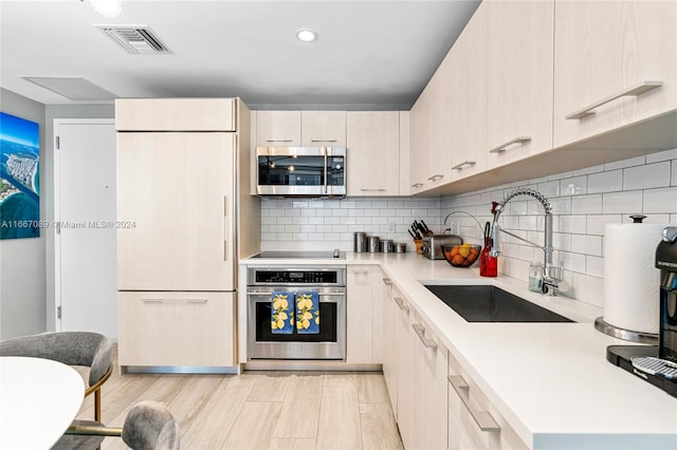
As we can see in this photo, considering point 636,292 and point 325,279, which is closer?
point 636,292

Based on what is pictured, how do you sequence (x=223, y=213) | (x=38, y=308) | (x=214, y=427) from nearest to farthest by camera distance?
(x=214, y=427), (x=223, y=213), (x=38, y=308)

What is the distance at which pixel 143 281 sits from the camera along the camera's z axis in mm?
2924

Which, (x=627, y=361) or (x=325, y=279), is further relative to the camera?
(x=325, y=279)

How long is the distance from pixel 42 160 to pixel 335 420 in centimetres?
385

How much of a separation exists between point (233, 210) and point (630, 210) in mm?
2497

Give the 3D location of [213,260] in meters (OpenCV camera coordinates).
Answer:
(-0.99, 0.28, 2.91)

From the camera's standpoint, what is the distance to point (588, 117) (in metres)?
0.90

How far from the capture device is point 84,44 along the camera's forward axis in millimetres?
2469

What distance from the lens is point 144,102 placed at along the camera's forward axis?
2.90 metres

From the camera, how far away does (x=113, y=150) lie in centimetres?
377

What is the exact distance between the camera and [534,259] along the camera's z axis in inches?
73.2

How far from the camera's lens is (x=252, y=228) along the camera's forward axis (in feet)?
11.0

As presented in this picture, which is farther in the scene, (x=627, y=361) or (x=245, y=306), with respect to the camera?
(x=245, y=306)

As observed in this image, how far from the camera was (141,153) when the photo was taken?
2.90 meters

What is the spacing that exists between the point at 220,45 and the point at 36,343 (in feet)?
6.54

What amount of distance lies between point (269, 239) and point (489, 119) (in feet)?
8.53

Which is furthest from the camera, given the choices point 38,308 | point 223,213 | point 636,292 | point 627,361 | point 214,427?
point 38,308

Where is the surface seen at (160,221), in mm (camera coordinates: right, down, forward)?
(-1408, -29, 2908)

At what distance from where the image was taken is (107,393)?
267 centimetres

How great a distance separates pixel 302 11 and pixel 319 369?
258 cm

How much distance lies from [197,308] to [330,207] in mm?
1526

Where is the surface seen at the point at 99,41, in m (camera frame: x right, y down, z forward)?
(-1.57, -1.21, 2.42)
